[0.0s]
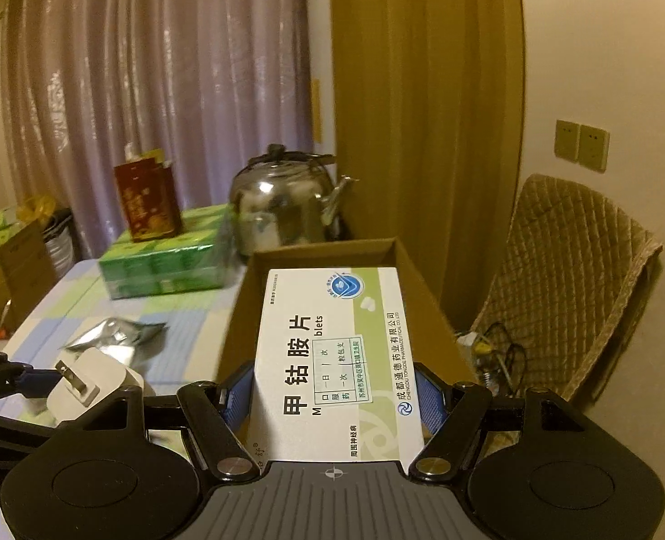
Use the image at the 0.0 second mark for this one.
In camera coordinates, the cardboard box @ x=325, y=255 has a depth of 48.5cm.
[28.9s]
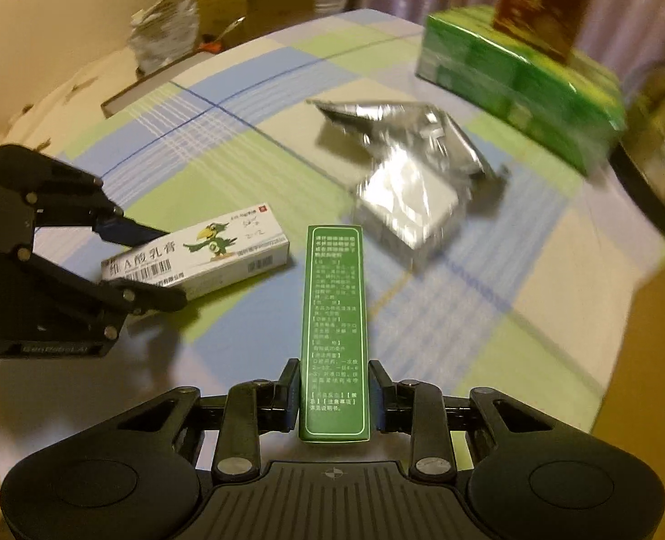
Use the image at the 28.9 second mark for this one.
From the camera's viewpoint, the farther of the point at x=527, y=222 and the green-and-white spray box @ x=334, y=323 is the point at x=527, y=222.
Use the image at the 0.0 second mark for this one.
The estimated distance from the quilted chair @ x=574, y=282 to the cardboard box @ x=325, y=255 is 49.6cm.
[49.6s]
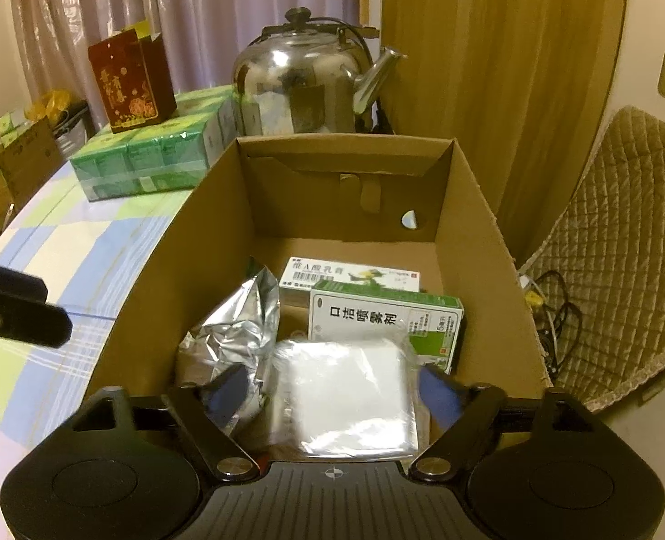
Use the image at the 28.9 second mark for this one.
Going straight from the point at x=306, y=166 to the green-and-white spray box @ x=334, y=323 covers 19.4cm.
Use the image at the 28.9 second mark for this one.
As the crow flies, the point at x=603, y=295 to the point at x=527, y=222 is 9.9cm.
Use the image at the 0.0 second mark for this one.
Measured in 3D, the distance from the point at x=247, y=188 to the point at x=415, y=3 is 57.4cm.
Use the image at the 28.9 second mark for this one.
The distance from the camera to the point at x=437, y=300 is 22.3cm.
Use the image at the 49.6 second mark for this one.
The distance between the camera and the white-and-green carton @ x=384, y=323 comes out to 24.3cm.
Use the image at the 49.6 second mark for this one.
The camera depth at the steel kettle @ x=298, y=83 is 42.5cm.
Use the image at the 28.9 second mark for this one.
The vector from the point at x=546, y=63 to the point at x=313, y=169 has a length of 30.0cm.
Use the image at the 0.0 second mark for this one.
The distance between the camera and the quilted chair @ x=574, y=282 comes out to 55.0cm.
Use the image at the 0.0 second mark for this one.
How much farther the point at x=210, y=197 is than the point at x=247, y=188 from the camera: 93.7cm.
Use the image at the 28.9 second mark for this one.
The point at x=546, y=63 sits 27.6cm from the camera.
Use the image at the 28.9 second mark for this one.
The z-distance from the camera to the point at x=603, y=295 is 23.2cm.
